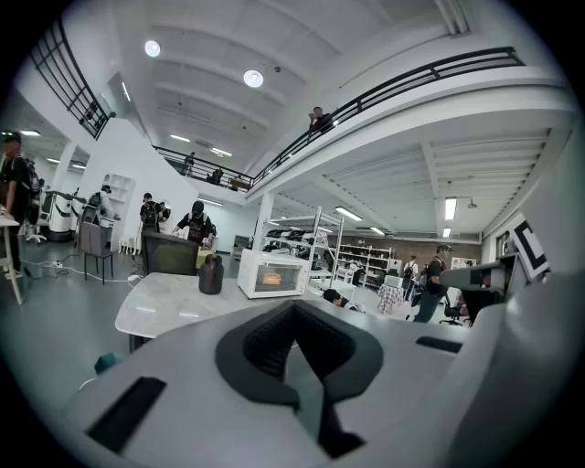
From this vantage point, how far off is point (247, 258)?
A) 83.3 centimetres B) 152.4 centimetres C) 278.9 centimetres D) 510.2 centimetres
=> A)
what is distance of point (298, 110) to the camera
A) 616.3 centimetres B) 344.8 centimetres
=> B)
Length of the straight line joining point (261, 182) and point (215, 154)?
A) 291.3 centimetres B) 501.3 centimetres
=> B)
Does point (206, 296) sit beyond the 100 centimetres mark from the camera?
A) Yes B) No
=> B)
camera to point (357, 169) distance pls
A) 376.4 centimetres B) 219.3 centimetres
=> B)
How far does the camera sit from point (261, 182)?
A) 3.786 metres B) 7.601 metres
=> A)
